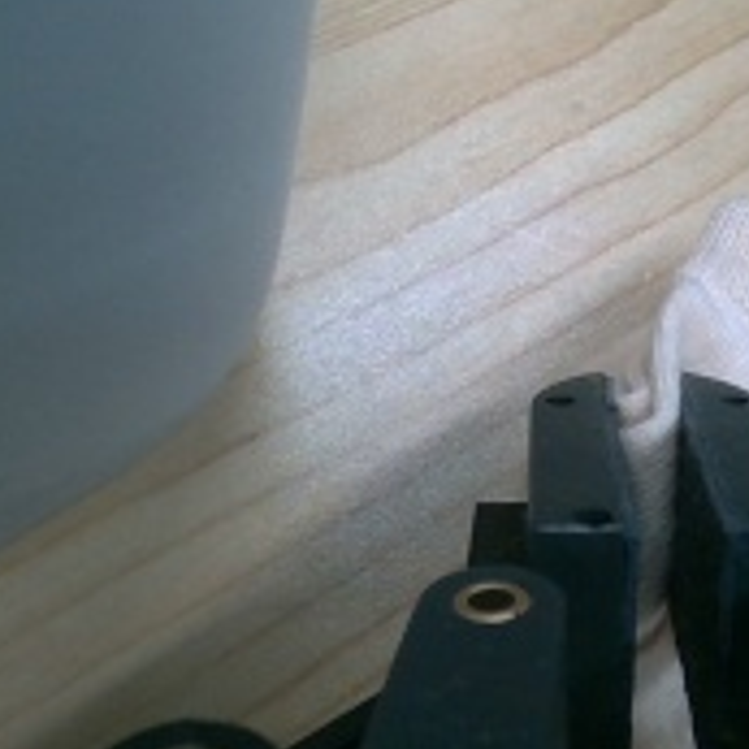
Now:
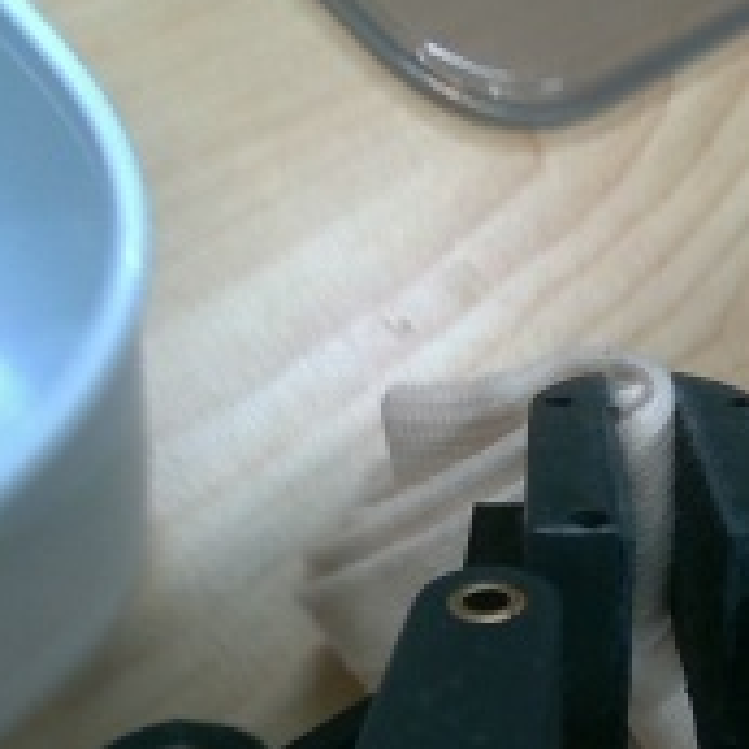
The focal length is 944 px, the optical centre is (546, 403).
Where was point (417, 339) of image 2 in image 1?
[589, 120]
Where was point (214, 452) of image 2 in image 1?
[352, 212]
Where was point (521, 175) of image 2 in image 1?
out of view
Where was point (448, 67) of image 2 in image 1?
out of view
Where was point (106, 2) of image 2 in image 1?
out of view
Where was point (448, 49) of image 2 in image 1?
out of view
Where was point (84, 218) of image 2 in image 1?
out of view
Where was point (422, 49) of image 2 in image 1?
out of view
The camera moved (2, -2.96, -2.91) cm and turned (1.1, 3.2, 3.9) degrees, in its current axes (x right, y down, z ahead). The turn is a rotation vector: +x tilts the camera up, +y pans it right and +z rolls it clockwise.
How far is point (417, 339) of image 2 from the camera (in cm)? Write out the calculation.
Match in image 1: (589, 120)
Lens distortion: small
Without the rotation = (589, 120) rotated by (-1.1, -3.2, -3.9) degrees = (518, 139)
Parallax in y = 139 - 339 = -200 px
Pixels from centre = 139 - 403 = -264 px
Depth = (focal length * move down - pixels from centre * move ahead) / parallax = (944 * (-2.96) - (-264) * (-2.91)) / (-200) = (-2794.24 - 768.24) / (-200) = -3562.48 / (-200) = 17.8 cm
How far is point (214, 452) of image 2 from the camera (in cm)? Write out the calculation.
Match in image 1: (352, 212)
Lens distortion: small
Without the rotation = (352, 212) rotated by (-1.1, -3.2, -3.9) degrees = (285, 244)
Parallax in y = 244 - 452 = -208 px
Pixels from centre = 244 - 403 = -159 px
Depth = (focal length * move down - pixels from centre * move ahead) / parallax = (944 * (-2.96) - (-159) * (-2.91)) / (-208) = (-2794.24 - 462.69) / (-208) = -3256.93 / (-208) = 15.7 cm
